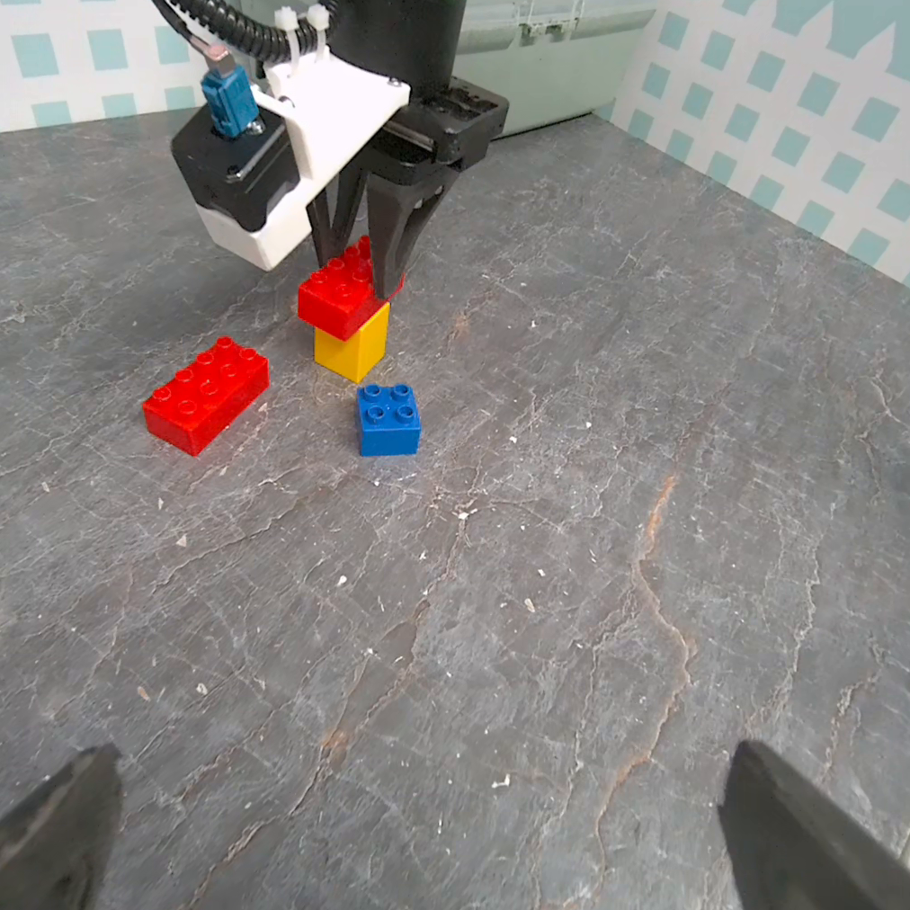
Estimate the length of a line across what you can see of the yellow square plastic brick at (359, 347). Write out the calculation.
Actual size ≈ 4.4 cm
Edge pixels: (317, 363), (387, 338)
Size in the image = √((387 − 317)² + (363 − 338)²) = 74 px
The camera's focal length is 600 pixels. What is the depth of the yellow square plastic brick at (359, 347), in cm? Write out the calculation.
Distance = focal length × actual size / size in the image = 600 × 4.4 / 74 = 35.7 cm
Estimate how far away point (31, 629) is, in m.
0.244
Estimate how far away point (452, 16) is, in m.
0.251
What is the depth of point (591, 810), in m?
0.227
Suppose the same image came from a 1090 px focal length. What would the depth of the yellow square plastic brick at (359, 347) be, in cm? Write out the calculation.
Distance = focal length × actual size / size in the image = 1090 × 4.4 / 74 = 64.8 cm
